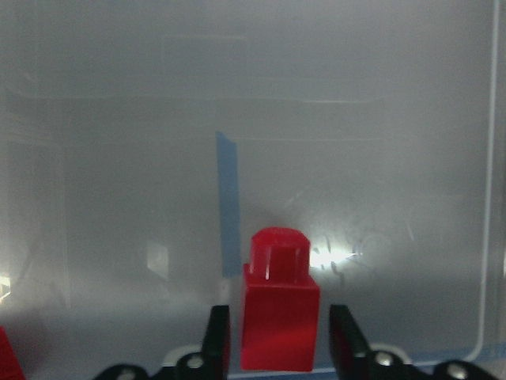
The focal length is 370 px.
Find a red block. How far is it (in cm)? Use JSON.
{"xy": [281, 293], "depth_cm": 15.3}
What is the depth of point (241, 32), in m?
0.177
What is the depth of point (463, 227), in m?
0.200
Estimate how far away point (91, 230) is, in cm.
17.7
